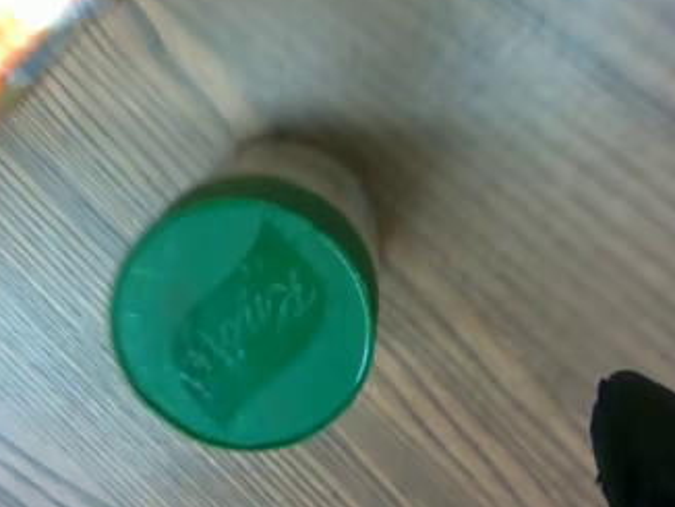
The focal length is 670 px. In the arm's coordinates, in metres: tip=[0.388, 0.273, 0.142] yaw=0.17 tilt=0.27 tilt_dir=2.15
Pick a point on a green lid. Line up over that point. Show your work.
Green lid: at (245, 294)
Where the gripper would land: (304, 257)
Gap right in the picture ≈ -0.014 m
Gap up in the picture ≈ -0.010 m
Picture right, in the arm's axes = (cos(yaw), sin(yaw)) = (cos(0.17), sin(0.17)) = (0.986, 0.169)
Picture up, in the arm's axes = (-sin(yaw), cos(yaw)) = (-0.169, 0.986)
Move = gap right · picture right + gap up · picture up = -0.014 · (0.986, 0.169) + (-0.010) · (-0.169, 0.986) = (-0.012, -0.012) m
Goal = tip + move = (0.388, 0.273) + (-0.012, -0.012) = (0.376, 0.261) m
Length of the move = √((-0.012)² + (-0.012)²) = 0.017 m
Lined up to begin with (within 0.02 m)? 0.017 < 0.02, so yes
